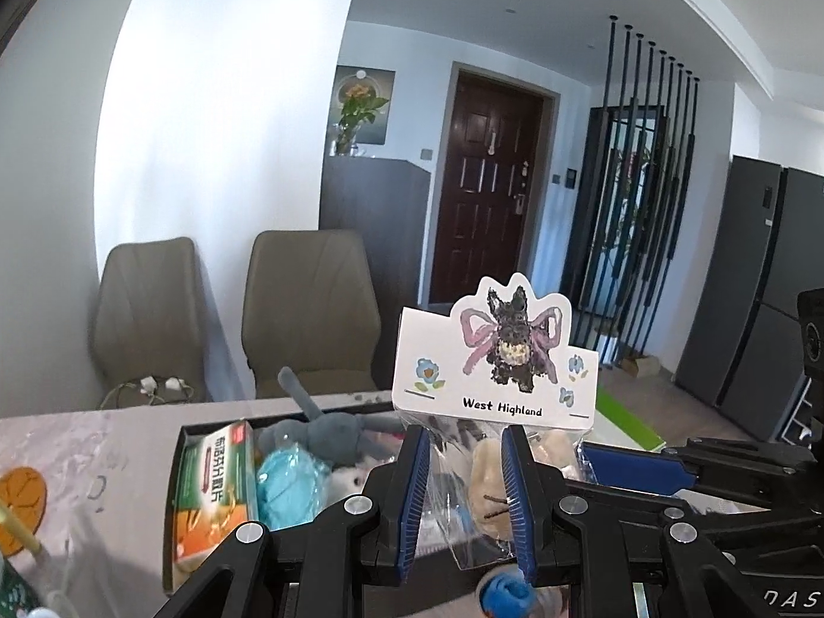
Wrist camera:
The width of the white West Highland dog card located at (501, 360) is 0.059 m.
